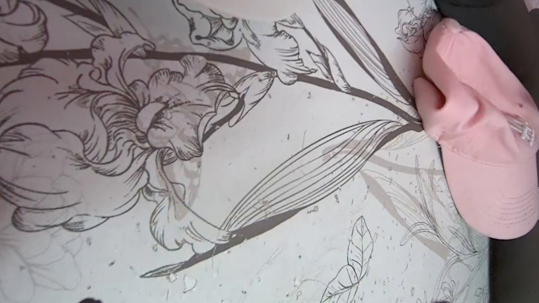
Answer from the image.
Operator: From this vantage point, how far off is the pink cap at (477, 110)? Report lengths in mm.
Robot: 272 millimeters.
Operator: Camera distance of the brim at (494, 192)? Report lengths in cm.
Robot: 30.2 centimeters.
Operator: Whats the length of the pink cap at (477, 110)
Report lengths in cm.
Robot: 20.9 centimeters.
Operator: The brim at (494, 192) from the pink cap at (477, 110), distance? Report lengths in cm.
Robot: 8.2 centimeters.
